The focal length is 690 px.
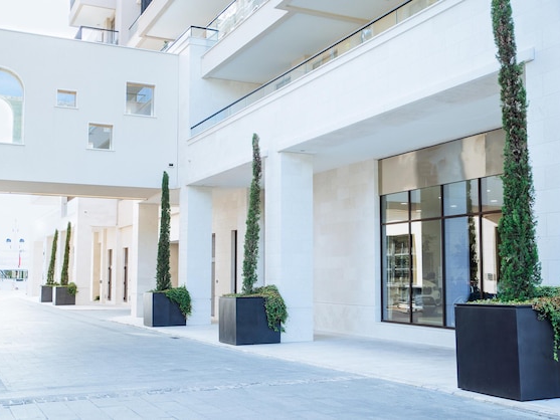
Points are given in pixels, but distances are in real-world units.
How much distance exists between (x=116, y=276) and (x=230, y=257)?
16.8 meters

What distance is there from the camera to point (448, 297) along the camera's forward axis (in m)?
15.4

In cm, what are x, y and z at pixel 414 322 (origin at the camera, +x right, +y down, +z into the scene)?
(321, 267, 1642)

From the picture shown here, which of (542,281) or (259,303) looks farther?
(259,303)

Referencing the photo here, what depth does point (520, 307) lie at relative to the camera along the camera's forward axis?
8.25 m

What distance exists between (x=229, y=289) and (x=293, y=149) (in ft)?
32.2

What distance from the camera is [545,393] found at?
8277 millimetres

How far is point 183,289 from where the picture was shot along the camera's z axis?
2168 centimetres

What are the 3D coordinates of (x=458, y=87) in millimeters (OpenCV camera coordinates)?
(2853, -1948, 10987)

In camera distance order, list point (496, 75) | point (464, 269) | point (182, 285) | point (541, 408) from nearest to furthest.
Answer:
point (541, 408)
point (496, 75)
point (464, 269)
point (182, 285)

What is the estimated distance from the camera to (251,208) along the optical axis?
16.5m

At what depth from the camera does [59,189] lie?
22.4m

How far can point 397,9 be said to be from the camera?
42.8 ft

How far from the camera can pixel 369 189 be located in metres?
17.9

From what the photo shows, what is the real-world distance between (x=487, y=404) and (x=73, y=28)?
37269mm

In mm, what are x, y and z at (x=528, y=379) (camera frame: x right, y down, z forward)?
(2956, 2017, 8206)

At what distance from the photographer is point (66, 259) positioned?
126ft

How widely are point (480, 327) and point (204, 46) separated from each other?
1640cm

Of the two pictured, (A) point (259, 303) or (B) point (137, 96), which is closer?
(A) point (259, 303)

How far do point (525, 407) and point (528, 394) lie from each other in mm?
292

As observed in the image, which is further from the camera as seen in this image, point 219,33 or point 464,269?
point 219,33

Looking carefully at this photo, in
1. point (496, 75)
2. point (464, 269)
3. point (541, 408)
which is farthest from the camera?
point (464, 269)

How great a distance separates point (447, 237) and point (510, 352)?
24.6ft
